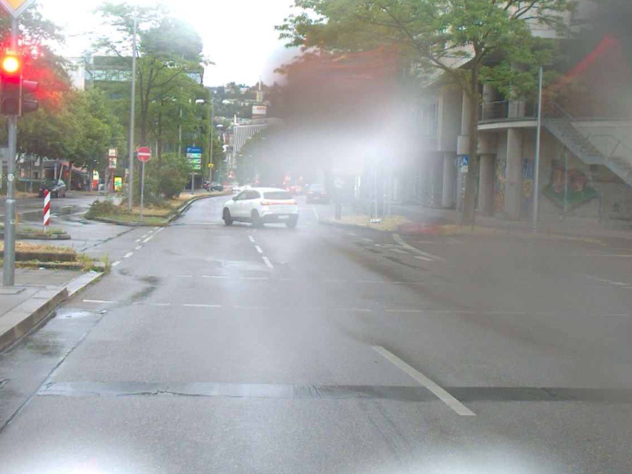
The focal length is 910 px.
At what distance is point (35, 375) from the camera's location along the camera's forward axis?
7.54 m

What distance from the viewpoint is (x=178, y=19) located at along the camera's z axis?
158ft

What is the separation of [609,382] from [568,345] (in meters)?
1.83

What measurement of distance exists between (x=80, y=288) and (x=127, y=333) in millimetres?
4163

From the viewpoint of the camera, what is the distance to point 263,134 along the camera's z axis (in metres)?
41.9

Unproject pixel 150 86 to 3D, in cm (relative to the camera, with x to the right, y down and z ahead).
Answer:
(-887, -771, 4798)

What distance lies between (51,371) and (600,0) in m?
33.2

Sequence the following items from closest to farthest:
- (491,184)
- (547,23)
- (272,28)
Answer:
(547,23)
(272,28)
(491,184)

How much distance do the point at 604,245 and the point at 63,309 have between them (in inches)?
927

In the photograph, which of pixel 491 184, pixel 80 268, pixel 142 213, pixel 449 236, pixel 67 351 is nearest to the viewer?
pixel 67 351

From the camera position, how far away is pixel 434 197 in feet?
225

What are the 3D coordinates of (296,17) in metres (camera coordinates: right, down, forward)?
(-0.96, -10.20, 43.77)

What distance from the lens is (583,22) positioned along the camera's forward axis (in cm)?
4262

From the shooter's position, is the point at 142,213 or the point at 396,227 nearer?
the point at 396,227

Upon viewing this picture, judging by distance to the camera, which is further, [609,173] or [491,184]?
[491,184]

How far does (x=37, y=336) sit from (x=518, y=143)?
132 feet

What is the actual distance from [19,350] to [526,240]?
26.3 meters

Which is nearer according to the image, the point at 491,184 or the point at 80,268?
the point at 80,268

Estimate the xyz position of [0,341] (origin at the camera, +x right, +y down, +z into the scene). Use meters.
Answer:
(-2.98, 0.95, 8.44)

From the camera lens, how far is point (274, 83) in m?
41.5

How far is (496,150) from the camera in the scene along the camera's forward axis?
53.7 meters

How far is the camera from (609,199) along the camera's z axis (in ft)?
142

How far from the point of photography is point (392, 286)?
1587 centimetres
